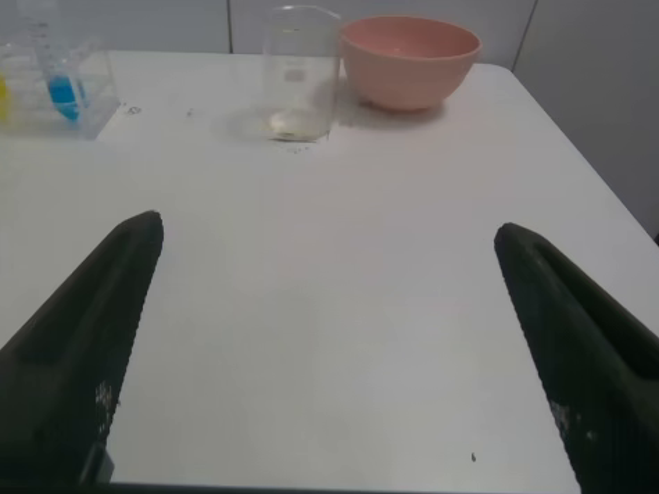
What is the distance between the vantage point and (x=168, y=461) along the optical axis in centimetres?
20.8

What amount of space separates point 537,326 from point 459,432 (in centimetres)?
15.6

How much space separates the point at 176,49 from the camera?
0.620 metres

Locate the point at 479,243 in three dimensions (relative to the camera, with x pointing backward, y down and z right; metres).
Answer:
(-0.350, -0.003, 0.112)

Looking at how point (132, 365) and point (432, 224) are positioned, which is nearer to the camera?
point (132, 365)

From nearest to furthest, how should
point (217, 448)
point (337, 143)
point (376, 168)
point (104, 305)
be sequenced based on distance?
point (104, 305) → point (217, 448) → point (376, 168) → point (337, 143)

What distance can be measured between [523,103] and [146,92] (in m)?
0.446

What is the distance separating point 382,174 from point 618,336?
13.37 inches

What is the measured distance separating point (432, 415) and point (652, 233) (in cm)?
88.3

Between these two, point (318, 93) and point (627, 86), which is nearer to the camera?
point (318, 93)

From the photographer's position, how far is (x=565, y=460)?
0.228m

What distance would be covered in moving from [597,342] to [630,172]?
0.874m

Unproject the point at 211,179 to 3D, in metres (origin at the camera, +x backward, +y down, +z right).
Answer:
(-0.389, -0.059, -0.104)

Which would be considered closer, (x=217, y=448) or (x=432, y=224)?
(x=217, y=448)

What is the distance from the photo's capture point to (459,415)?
240 millimetres

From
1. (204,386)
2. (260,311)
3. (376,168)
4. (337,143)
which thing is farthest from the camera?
(337,143)

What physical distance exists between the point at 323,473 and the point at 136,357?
0.402ft

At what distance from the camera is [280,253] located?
0.325 m

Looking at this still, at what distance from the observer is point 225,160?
41.4cm

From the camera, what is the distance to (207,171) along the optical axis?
0.398 metres

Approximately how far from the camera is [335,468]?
214 mm

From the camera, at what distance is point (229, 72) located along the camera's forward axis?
576mm

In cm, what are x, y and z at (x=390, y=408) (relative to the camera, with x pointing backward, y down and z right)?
(-24.0, 8.5, 3.2)
